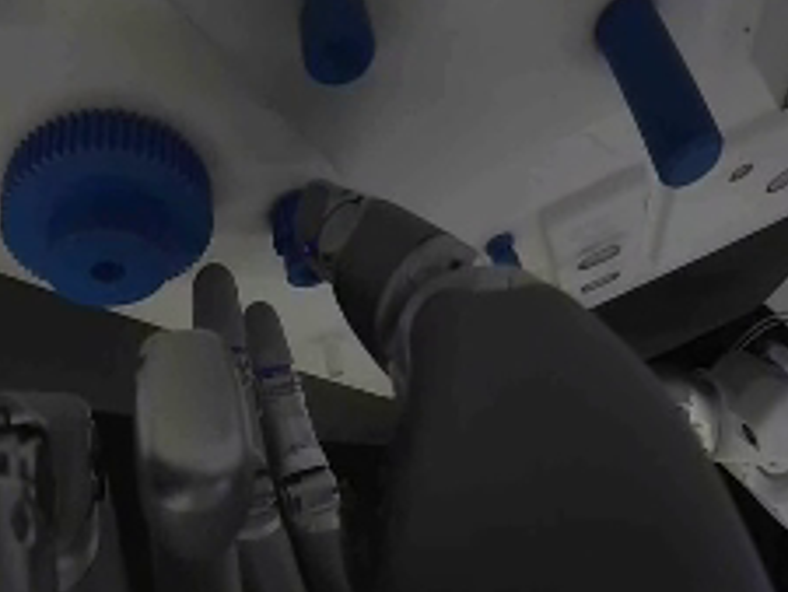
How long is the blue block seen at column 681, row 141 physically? 40 mm.
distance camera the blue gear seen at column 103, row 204 106 mm.
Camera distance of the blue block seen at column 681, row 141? 88 mm.
